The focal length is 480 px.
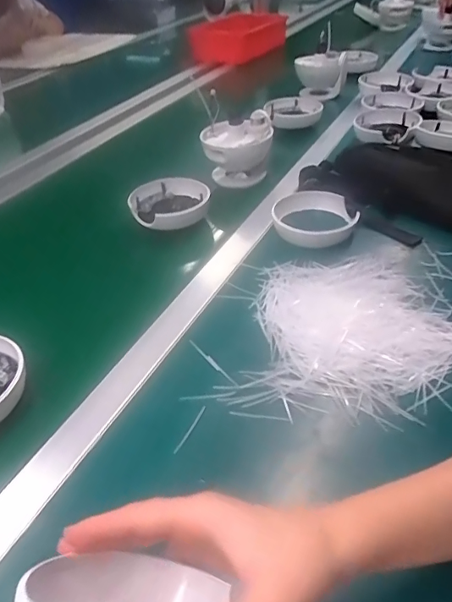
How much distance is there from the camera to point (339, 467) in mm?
392

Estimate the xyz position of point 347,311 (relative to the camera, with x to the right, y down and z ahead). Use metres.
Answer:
(0.130, 0.011, 0.510)

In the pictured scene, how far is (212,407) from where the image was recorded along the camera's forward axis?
44.3 centimetres

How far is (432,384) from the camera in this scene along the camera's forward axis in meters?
0.45

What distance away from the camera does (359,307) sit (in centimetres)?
51.9

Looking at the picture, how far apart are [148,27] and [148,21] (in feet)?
0.28

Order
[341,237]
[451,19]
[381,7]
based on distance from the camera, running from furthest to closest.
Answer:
[381,7] > [451,19] > [341,237]

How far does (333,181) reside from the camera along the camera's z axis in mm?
731

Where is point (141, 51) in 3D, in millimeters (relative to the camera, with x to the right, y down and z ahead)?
(-369, -1091, 2082)

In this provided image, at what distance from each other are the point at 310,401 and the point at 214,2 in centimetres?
195.2

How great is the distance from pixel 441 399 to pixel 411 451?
0.07 m

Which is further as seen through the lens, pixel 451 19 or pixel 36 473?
pixel 451 19

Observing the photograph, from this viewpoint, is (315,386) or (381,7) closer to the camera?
(315,386)

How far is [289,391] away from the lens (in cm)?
45.2

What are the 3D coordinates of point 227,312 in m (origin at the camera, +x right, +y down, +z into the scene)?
(0.001, 0.013, 0.540)

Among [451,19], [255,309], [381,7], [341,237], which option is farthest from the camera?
[381,7]

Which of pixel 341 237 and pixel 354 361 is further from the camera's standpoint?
pixel 341 237

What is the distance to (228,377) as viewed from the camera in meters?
0.47

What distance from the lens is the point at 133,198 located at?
0.69 meters

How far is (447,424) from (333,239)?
0.938 feet

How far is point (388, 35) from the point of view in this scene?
164.5 cm

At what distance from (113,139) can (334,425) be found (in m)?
0.71

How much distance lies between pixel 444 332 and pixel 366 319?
80 millimetres
